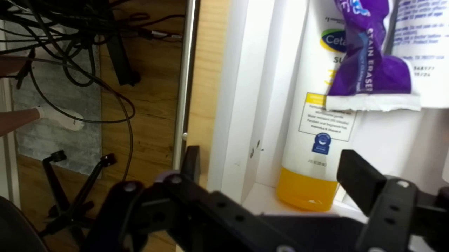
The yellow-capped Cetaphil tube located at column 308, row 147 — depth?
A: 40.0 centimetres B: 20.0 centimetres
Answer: B
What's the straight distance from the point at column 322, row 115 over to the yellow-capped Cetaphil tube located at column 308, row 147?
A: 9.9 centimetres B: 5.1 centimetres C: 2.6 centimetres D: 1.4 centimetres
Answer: C
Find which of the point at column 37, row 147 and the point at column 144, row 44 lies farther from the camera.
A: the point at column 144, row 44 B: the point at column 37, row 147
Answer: B
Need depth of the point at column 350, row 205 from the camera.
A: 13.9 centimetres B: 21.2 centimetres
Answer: B
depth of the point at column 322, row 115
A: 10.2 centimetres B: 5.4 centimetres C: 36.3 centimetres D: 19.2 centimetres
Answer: D
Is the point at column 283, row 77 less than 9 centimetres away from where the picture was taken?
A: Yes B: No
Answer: B
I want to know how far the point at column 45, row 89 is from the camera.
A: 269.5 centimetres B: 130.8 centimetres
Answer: B
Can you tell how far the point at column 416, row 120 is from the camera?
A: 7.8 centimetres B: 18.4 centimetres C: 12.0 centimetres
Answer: B
